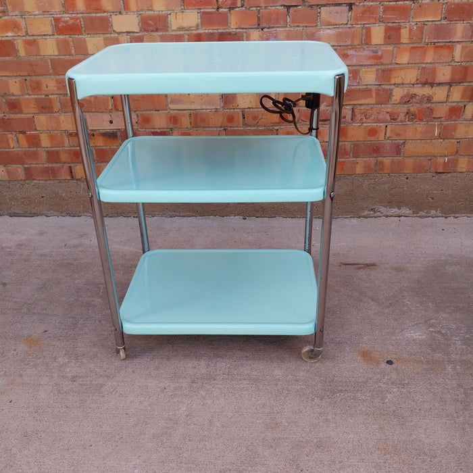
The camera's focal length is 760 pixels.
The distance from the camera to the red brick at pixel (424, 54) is 2.39 m.
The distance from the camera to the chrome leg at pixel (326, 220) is 1.77 m.
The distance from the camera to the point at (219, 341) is 2.04 m.
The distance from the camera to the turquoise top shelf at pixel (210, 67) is 1.67 m.
